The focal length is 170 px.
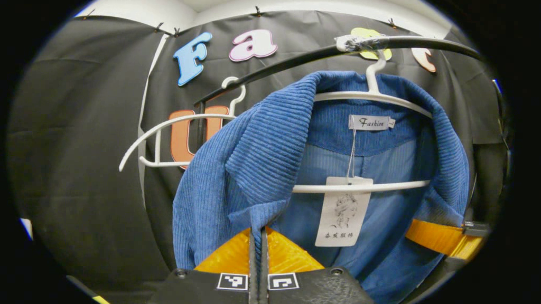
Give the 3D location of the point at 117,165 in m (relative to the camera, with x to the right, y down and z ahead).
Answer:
(-0.643, 0.061, 0.493)

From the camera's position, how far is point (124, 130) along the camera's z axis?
1.711 feet

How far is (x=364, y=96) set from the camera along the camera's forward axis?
12.2 centimetres

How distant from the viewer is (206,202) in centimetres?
12.0

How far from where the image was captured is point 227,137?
0.122 m

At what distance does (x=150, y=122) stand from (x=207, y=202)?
74.6 centimetres

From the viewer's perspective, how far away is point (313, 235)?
0.497 ft

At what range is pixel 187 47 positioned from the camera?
0.610 metres

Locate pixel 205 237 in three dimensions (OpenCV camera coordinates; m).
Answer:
(-0.053, 0.080, 0.114)

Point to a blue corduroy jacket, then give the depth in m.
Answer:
(250, 162), 0.114 m

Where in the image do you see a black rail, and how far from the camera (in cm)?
(292, 62), 18.7 cm

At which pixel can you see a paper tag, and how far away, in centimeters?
[343,212], 14.8 centimeters

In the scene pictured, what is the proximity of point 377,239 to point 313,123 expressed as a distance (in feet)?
0.557

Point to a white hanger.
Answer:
(371,96)

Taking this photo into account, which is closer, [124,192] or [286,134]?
[286,134]

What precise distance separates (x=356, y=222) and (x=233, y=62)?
28.63 inches

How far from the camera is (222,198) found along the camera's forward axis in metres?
0.121

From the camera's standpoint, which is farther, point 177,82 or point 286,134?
point 177,82

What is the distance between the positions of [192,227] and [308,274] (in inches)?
4.33

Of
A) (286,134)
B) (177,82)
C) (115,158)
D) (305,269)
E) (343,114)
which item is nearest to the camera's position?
(305,269)

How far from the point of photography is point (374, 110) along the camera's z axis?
13.0 centimetres
